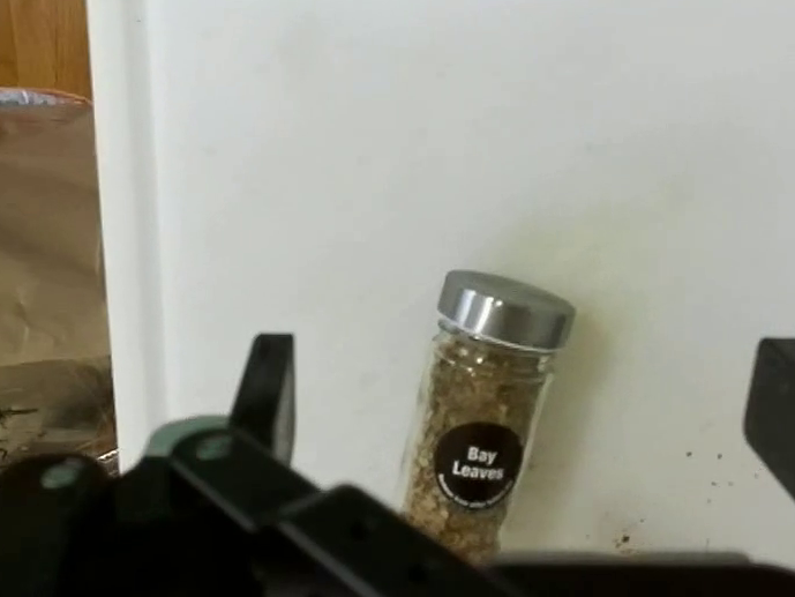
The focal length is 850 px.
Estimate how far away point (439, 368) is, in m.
0.283
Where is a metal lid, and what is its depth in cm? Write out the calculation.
Location: (499, 308)
Endpoints: (440, 293), (570, 328)
Apparent size = √((570 - 440)² + (328 - 293)²) = 135 px
Real size ≈ 4.3 cm
Distance = focal length · real size / apparent size = 850 · 4.3 / 135 = 27.1 cm
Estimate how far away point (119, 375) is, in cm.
32.8
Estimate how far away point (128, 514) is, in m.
0.110
